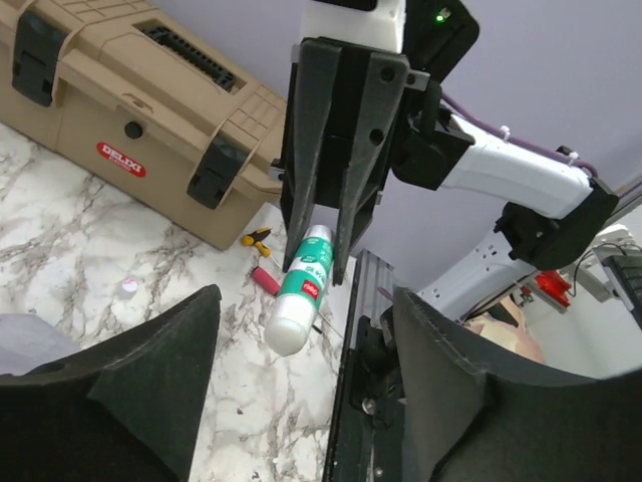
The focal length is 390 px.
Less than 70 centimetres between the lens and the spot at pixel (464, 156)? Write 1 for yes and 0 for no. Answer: 1
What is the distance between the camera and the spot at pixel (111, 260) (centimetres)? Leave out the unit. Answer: 55.6
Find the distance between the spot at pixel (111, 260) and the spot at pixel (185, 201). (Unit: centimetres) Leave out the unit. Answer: 13.9
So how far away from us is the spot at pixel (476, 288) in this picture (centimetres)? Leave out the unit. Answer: 54.4
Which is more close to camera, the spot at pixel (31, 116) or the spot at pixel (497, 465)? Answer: spot at pixel (497, 465)
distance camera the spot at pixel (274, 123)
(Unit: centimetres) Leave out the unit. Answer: 62.2
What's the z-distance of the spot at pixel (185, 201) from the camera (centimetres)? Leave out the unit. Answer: 62.2
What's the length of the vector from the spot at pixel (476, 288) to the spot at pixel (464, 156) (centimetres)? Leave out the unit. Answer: 25.0
